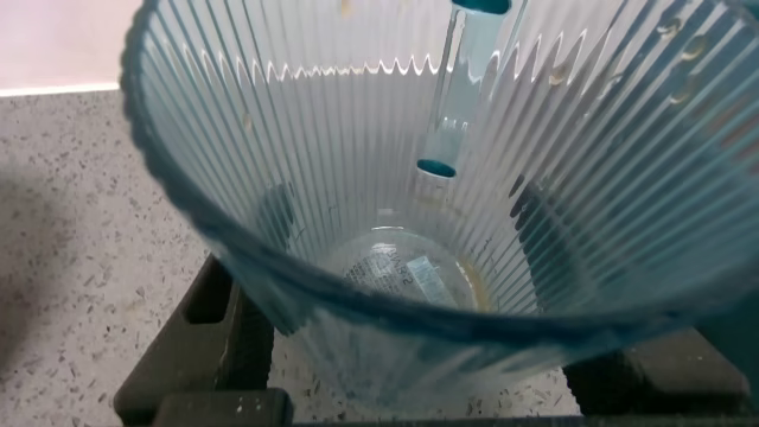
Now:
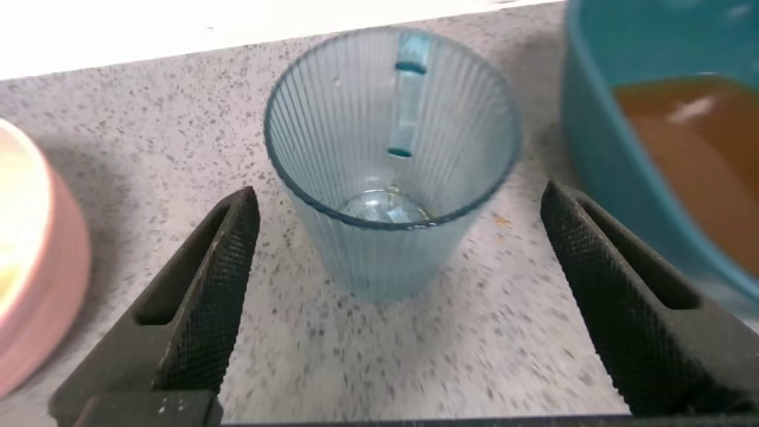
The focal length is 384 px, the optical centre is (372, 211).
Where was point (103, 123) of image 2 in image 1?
[65, 155]
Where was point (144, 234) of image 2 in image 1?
[72, 299]
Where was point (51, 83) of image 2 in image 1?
[21, 107]
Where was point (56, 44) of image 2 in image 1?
[33, 64]
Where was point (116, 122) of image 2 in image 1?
[81, 155]
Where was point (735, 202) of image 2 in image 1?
out of view
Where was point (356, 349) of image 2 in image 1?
out of view
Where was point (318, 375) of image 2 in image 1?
out of view
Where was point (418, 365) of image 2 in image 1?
out of view
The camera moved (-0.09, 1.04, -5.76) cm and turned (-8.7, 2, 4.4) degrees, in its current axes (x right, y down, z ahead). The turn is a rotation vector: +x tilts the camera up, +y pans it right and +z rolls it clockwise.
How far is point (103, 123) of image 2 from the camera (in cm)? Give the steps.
Match in image 1: (65, 155)
Lens distortion: small
Corrected for the turn = (65, 155) rotated by (8.7, -2, -4.4) degrees = (27, 117)
Parallax in x = 27 − 103 = -76 px
Pixels from centre = 27 − 372 = -345 px
Depth = (focal length × move right − pixels from centre × move ahead) / parallax = (384 × (-0.09) − (-345) × (-5.76)) / (-76) = (-34.56 − 1987.2) / (-76) = -2021.76 / (-76) = 26.6 cm
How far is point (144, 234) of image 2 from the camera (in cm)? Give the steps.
Match in image 1: (72, 299)
Lens distortion: small
Corrected for the turn = (72, 299) rotated by (8.7, -2, -4.4) degrees = (64, 264)
Parallax in x = 64 − 144 = -80 px
Pixels from centre = 64 − 372 = -308 px
Depth = (focal length × move right − pixels from centre × move ahead) / parallax = (384 × (-0.09) − (-308) × (-5.76)) / (-80) = (-34.56 − 1774.08) / (-80) = -1808.64 / (-80) = 22.6 cm
